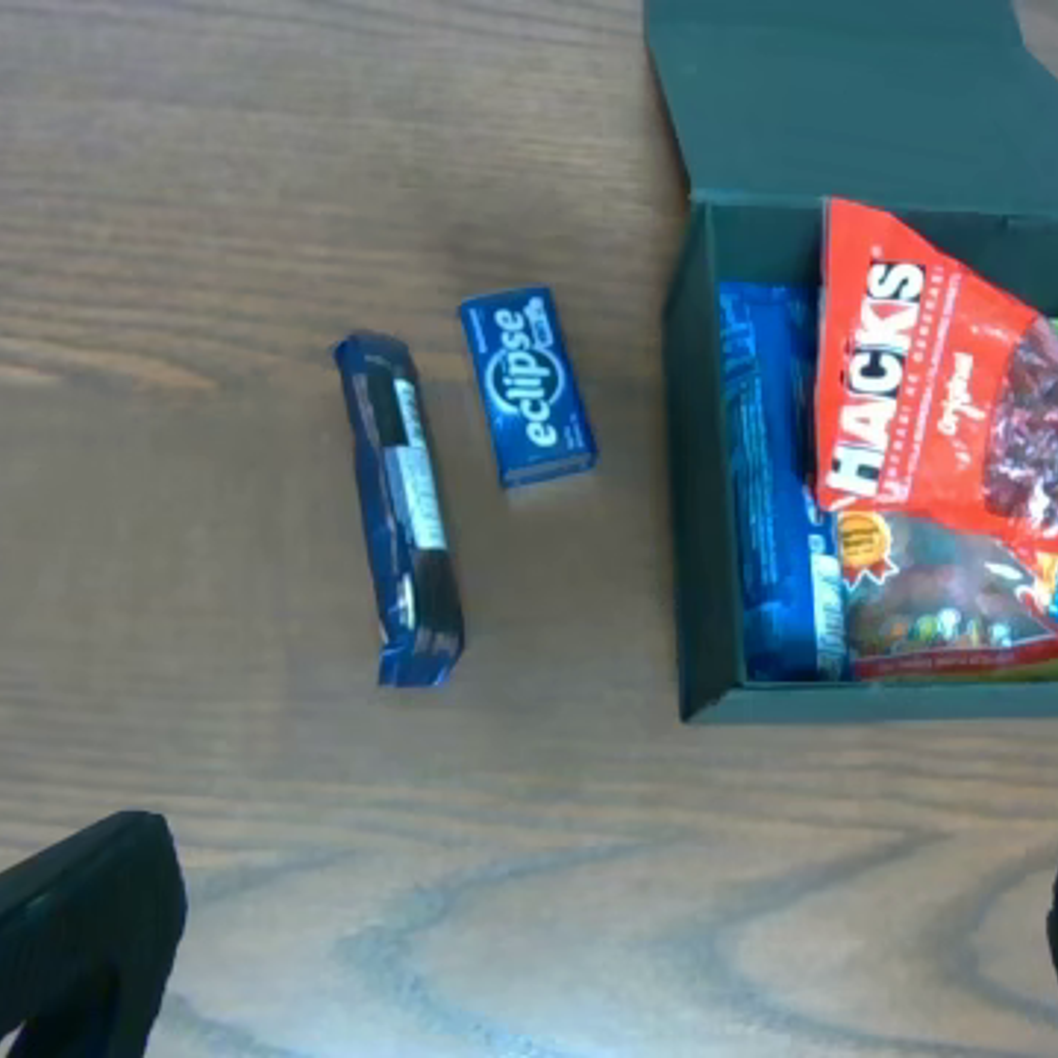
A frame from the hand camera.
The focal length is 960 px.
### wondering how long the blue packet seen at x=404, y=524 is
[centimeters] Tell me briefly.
Taking its longest dimension, the blue packet seen at x=404, y=524 measures about 13.8 cm.

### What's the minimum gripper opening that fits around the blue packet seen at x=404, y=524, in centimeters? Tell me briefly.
Width-wise, the blue packet seen at x=404, y=524 comes in at 2.8 cm.

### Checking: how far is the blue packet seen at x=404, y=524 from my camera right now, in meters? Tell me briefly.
From the lens, the blue packet seen at x=404, y=524 is about 0.347 m away.

